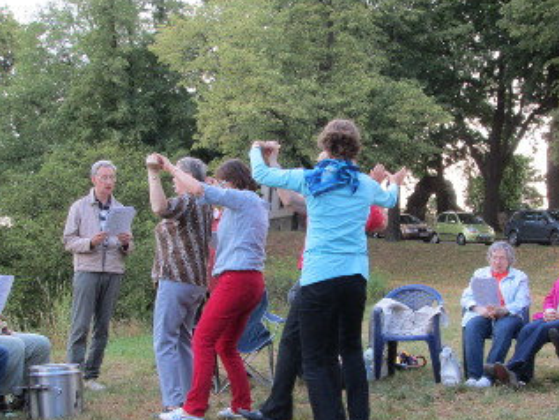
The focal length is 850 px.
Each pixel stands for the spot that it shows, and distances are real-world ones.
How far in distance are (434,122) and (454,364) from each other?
60.7 feet

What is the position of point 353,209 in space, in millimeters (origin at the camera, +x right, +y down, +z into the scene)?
(434, -4, 4958)

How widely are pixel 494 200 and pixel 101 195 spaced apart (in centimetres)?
2664

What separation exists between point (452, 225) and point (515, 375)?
27.4 metres

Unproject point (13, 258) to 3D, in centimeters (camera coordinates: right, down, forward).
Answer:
(-487, 90, 1573)

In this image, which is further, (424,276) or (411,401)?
(424,276)

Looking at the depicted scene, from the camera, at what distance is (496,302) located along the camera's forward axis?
7010mm

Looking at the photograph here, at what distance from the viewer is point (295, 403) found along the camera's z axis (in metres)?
6.31

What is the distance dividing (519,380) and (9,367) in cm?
391

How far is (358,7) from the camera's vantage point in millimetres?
24544

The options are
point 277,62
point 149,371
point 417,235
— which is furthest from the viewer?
point 417,235

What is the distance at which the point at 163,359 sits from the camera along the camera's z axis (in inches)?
235

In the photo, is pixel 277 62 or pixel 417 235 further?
pixel 417 235

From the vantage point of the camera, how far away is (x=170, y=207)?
5.82 meters

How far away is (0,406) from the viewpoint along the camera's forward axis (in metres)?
6.12

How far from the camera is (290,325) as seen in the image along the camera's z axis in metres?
5.41

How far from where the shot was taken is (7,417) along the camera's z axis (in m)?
5.94

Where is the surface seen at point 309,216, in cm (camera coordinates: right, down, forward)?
(18, 4, 503)

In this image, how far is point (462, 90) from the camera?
30358mm

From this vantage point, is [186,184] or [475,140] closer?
[186,184]

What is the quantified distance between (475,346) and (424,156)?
71.3ft

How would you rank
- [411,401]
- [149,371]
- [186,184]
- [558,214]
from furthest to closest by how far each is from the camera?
[558,214]
[149,371]
[411,401]
[186,184]

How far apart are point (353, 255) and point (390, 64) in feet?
74.8
